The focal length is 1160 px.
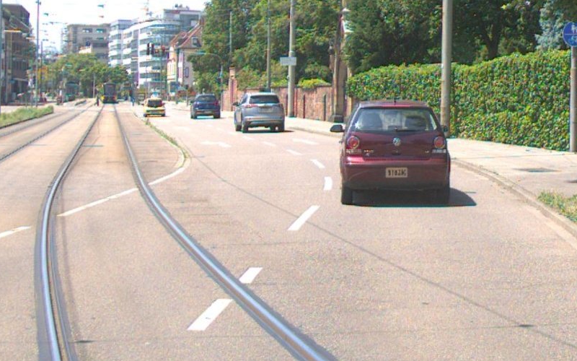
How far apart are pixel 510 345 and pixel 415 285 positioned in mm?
2443

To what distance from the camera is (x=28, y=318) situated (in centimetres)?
877

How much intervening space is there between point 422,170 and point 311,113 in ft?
174

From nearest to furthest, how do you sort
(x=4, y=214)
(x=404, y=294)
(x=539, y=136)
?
(x=404, y=294)
(x=4, y=214)
(x=539, y=136)

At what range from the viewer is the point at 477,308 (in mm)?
8975

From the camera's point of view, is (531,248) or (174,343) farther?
(531,248)

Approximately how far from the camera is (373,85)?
50358 mm

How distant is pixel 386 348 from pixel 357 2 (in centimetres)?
4752

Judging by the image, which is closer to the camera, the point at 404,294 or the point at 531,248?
the point at 404,294

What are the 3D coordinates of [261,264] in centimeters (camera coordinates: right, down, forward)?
(-25, 77, 1145)

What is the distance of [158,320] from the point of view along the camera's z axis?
8724mm

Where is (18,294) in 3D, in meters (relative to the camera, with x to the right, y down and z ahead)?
(-2.17, 0.87, 9.90)

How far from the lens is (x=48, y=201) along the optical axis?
18.9m

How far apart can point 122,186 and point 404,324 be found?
46.3 feet

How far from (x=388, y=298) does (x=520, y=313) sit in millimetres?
1249

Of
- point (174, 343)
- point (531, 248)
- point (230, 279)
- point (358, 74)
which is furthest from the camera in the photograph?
point (358, 74)

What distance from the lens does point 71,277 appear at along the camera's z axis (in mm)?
10783

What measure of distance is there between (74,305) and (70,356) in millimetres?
1776

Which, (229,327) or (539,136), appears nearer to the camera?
(229,327)

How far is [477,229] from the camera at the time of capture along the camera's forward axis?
14.1m

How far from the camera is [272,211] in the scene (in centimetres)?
1681

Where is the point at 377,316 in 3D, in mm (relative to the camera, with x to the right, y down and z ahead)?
(666, 965, 8738)

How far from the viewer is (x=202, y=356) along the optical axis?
738 cm
